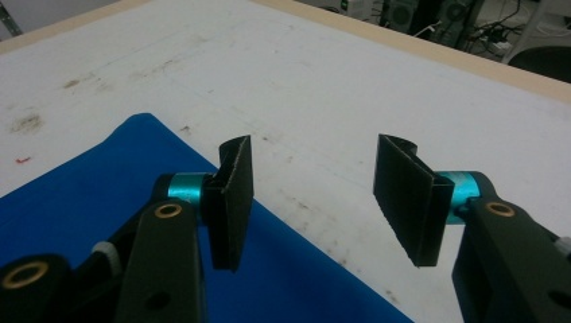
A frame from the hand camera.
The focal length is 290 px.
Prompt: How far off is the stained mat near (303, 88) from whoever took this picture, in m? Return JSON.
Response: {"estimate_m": 0.303}

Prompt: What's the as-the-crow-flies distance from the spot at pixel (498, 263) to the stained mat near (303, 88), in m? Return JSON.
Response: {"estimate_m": 0.264}

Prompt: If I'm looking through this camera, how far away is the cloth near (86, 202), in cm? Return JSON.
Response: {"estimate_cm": 21.2}

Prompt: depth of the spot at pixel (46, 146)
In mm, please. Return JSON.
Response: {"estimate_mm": 259}

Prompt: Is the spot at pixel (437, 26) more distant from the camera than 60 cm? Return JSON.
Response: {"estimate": true}

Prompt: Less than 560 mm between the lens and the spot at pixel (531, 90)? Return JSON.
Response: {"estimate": true}

